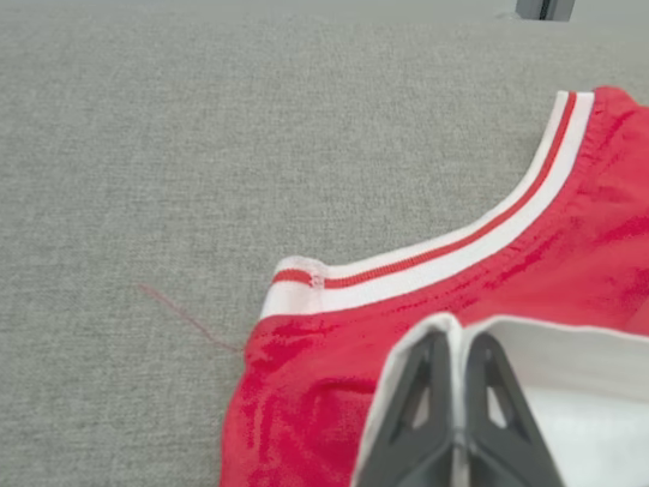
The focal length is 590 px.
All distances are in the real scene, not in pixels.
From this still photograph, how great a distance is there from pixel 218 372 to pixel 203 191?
76 mm

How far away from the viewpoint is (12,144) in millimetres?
243

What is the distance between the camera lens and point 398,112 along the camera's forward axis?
25.4cm

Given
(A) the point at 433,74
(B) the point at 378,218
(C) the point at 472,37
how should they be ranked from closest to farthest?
(B) the point at 378,218, (A) the point at 433,74, (C) the point at 472,37

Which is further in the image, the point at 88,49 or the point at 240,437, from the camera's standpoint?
the point at 88,49

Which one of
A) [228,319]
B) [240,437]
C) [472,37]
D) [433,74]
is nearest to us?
[240,437]

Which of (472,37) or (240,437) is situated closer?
(240,437)

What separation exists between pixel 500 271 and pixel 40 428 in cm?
12.9

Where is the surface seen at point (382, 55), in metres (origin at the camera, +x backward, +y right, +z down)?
(-0.301, 0.029, -0.092)

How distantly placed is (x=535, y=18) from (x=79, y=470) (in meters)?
0.655

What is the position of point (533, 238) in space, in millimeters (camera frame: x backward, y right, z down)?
(-185, 67, -2)

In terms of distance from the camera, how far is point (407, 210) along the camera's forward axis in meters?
0.204

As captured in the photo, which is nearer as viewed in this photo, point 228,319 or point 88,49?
point 228,319

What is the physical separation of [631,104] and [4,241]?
22.2 cm

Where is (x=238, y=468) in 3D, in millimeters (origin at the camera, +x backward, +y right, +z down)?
(-132, -19, 49)

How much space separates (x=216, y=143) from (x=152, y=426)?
117mm

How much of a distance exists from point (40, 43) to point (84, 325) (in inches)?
7.20

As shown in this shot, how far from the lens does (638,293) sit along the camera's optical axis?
150mm

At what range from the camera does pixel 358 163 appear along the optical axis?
0.740ft

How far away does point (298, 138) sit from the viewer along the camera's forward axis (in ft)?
0.785

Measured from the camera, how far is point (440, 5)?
0.648m

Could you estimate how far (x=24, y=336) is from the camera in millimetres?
177

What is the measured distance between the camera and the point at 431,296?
0.170 metres
